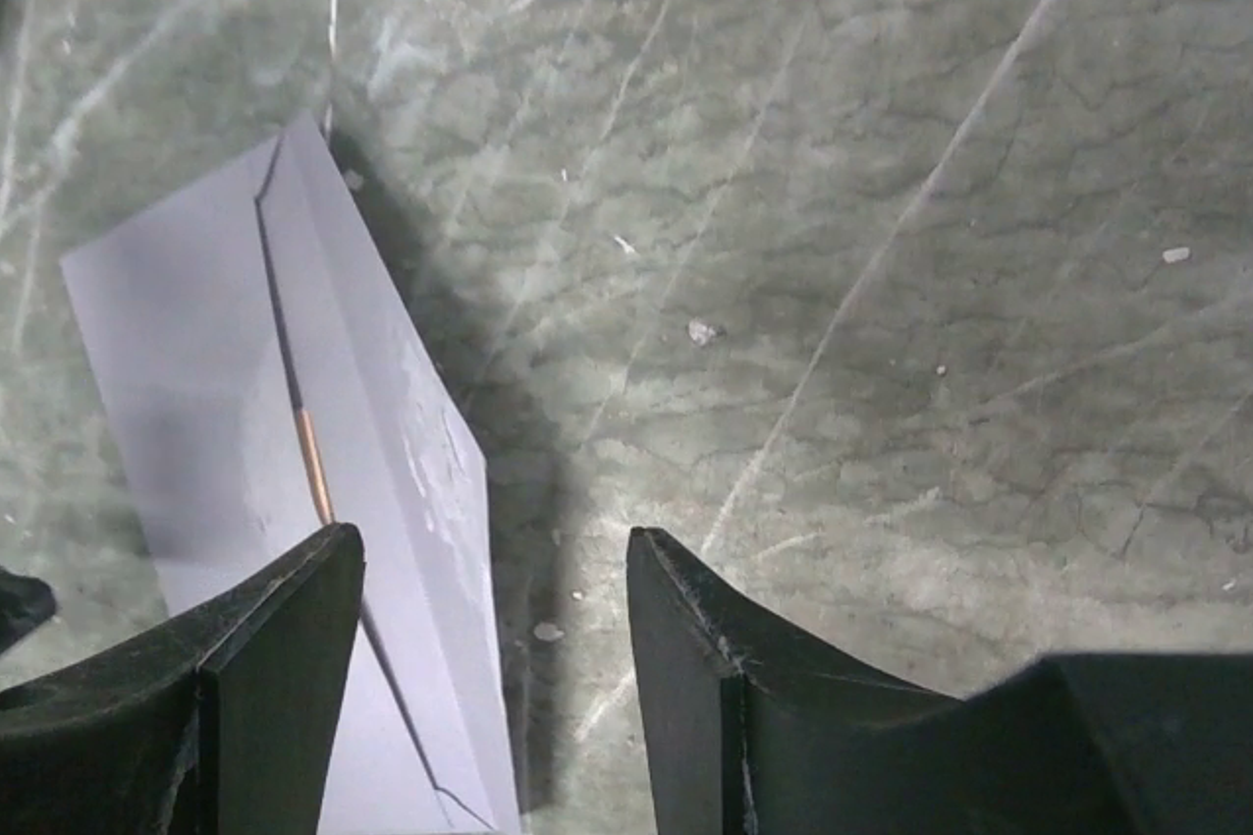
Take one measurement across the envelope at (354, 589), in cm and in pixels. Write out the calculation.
True span ≈ 22.5 cm
Opposite edges: (160, 203), (476, 831)
Span in pixels = √((476 - 160)² + (831 - 203)²) = 703 px
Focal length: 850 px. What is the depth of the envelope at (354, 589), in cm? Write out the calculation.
Distance from the camera = focal length · true span / span in pixels = 850 · 22.5 / 703 = 27.2 cm
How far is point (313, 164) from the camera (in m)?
0.25
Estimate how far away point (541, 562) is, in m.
0.24
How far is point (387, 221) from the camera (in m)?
0.25
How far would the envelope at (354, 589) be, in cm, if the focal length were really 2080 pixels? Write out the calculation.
Distance from the camera = focal length · true span / span in pixels = 2080 · 22.5 / 703 = 66.6 cm
